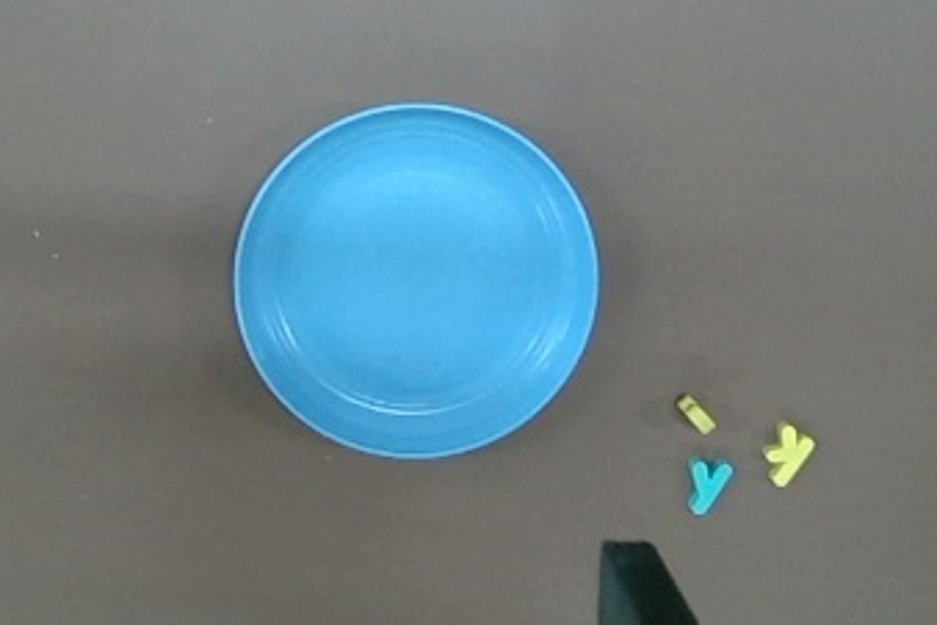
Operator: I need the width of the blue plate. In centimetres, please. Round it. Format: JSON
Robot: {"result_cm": 20}
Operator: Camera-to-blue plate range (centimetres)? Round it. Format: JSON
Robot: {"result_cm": 60}
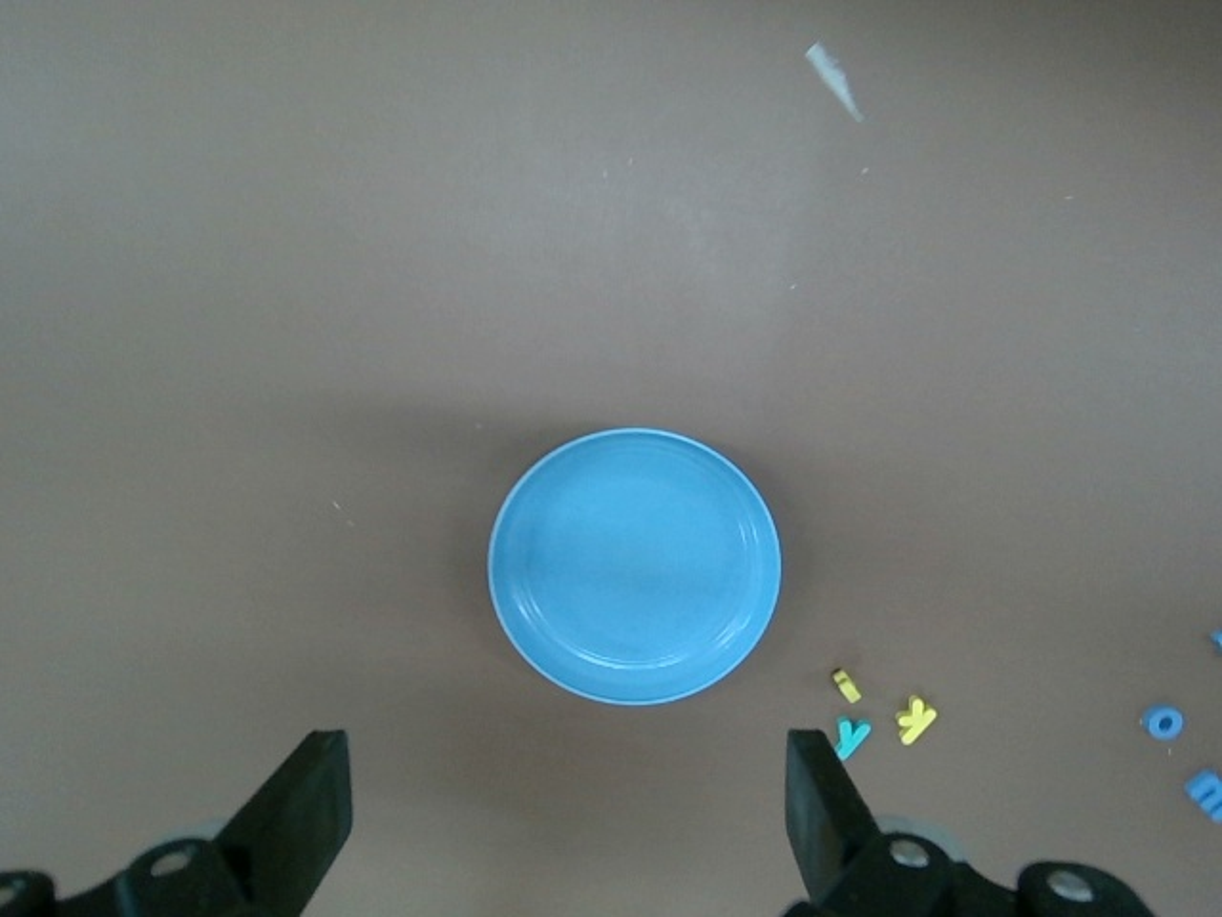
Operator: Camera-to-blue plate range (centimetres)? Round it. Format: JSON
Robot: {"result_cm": 52}
